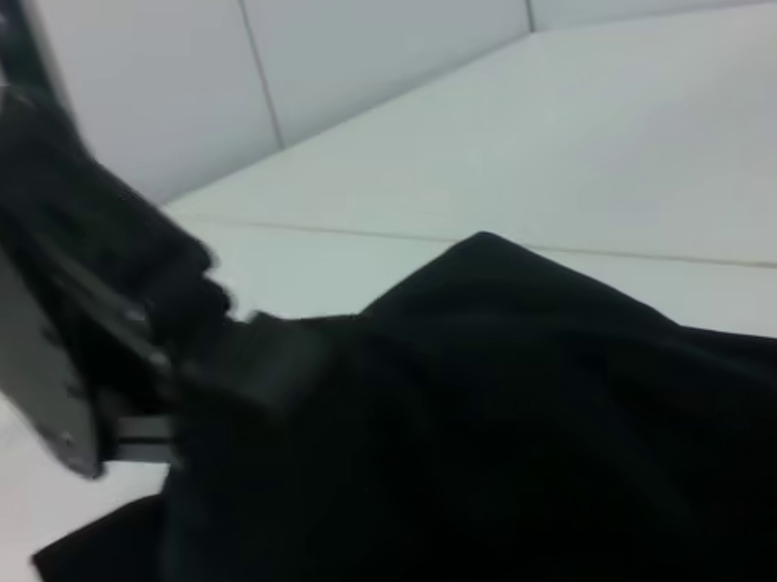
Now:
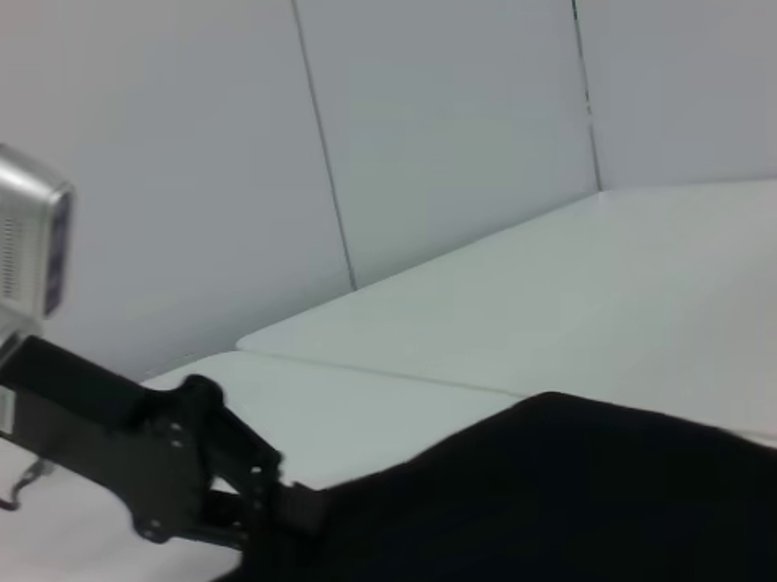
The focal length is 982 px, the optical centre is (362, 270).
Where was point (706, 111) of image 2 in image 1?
out of view
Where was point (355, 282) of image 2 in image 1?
[282, 140]
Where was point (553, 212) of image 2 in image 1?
[484, 55]
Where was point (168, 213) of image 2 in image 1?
[74, 76]
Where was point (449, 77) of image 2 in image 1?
out of view
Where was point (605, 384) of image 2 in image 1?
[531, 223]
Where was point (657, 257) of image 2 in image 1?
[587, 93]
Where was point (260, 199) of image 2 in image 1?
[174, 56]
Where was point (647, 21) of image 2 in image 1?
out of view
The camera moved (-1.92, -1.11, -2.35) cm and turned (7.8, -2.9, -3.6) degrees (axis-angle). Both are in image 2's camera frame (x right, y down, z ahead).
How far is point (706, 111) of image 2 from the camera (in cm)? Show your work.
Same point in image 1: out of view, so can't triangulate
Depth ≈ 113.0 cm
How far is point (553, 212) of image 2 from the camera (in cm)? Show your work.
Same point in image 1: (484, 55)
Lens distortion: small
With the camera's turn undone = (484, 55) rotated by (-7.8, 2.9, 3.6) degrees = (541, 200)
Parallax in x = 541 − 553 = -12 px
Pixels from centre = 541 − 362 = 179 px
Depth = (focal length × move right − pixels from centre × move ahead) / parallax = (982 × (-1.92) − 179 × (-2.35)) / (-12) = (-1885.44 − (-420.65)) / (-12) = -1464.79 / (-12) = 122.1 cm
